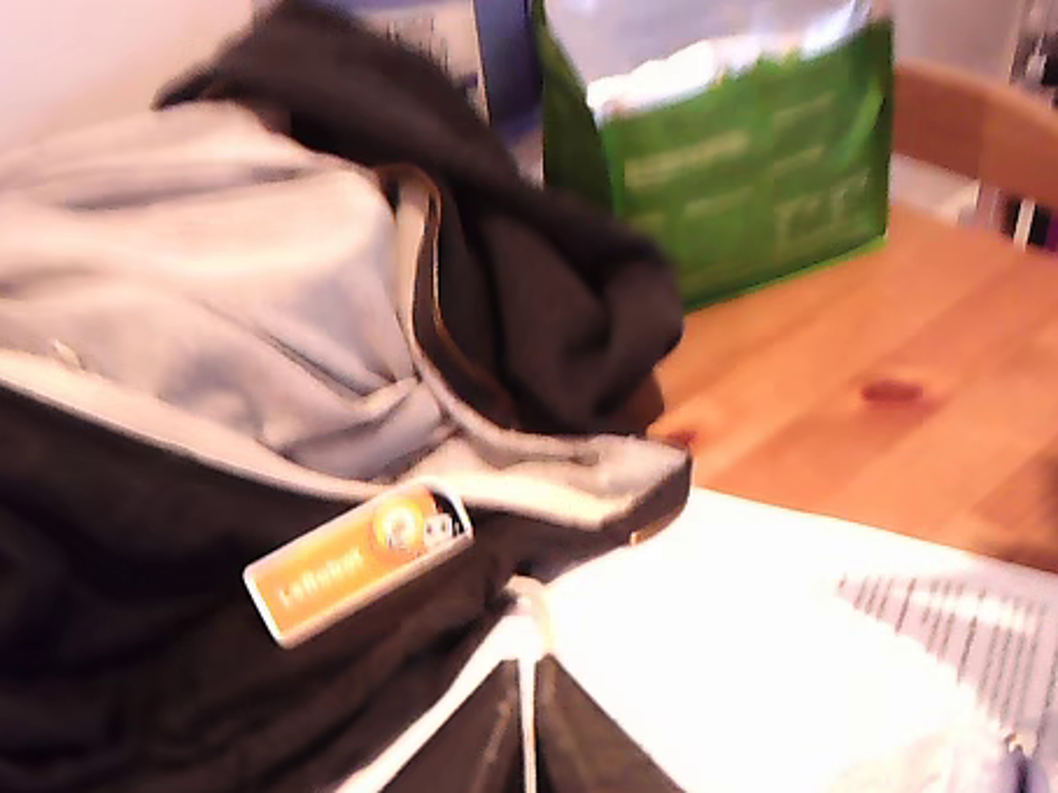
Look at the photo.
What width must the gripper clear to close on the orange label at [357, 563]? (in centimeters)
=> Somewhere near 3.9 centimeters.
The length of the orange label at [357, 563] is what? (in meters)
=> I'd say 0.101 meters.
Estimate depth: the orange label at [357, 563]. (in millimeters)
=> 461 millimeters or so.
